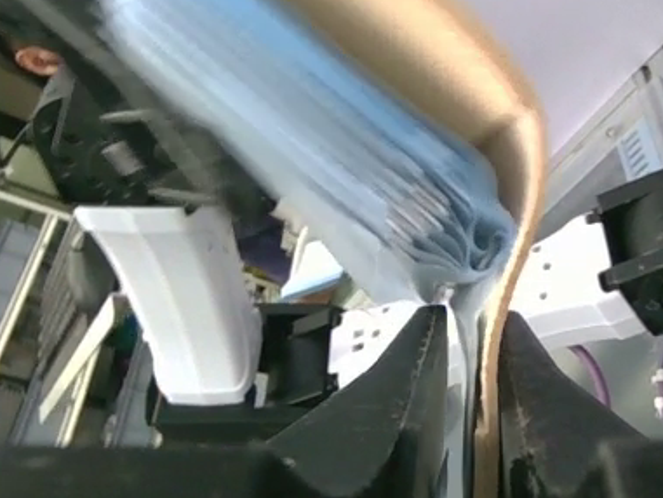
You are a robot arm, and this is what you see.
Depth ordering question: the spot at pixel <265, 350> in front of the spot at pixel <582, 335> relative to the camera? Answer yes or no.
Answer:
No.
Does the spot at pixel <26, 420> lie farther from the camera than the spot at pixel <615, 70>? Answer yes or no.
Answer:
Yes.
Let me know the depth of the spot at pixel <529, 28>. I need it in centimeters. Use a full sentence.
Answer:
The picture puts the spot at pixel <529, 28> at a depth of 65 cm.
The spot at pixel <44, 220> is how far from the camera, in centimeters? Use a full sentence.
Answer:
The distance between the lens and the spot at pixel <44, 220> is 427 cm.
